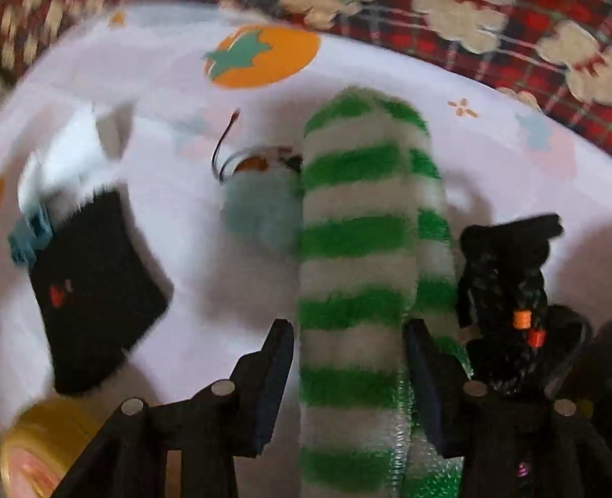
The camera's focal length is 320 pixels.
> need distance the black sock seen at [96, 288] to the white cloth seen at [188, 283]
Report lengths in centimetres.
Roughly 5.2 centimetres.
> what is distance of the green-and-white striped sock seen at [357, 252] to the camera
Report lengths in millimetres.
Roughly 113 millimetres.
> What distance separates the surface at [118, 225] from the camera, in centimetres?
Roughly 15.0 centimetres.
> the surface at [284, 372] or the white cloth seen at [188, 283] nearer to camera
The surface at [284, 372].
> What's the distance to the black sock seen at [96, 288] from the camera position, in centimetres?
Roughly 13.6 centimetres.
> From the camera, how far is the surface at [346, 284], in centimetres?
Roughly 11.3 centimetres.
